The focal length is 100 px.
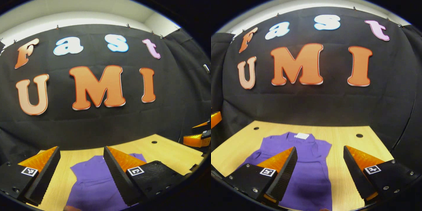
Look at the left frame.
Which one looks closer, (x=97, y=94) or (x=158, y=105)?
(x=97, y=94)

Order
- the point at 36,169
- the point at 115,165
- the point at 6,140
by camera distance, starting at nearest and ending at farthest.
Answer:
the point at 36,169 → the point at 115,165 → the point at 6,140

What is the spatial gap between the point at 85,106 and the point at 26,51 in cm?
79.4

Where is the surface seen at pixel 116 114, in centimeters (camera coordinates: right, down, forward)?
(8.4, 7.7, 69.4)

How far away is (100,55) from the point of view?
60.8 centimetres

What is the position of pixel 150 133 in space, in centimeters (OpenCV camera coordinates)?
(46.3, 30.2, 81.9)

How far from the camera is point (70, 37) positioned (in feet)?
1.797

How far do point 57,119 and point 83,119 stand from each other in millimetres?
194

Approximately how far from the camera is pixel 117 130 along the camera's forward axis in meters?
0.725

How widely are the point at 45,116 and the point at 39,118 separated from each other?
6.2 cm

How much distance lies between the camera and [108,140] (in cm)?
73.3

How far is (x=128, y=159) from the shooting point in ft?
0.315

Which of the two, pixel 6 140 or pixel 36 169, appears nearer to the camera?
pixel 36 169

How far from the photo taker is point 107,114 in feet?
2.243

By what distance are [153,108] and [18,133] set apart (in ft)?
4.116

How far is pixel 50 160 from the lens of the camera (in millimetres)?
76

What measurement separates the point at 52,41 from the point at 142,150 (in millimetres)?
1231

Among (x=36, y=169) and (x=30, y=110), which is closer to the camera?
(x=36, y=169)

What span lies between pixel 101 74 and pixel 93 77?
61mm

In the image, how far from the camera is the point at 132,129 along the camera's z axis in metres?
0.756

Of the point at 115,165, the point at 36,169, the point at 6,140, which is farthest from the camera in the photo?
the point at 6,140

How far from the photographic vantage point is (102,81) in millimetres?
633

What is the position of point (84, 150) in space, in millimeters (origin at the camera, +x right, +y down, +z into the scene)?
(-151, 423, 681)
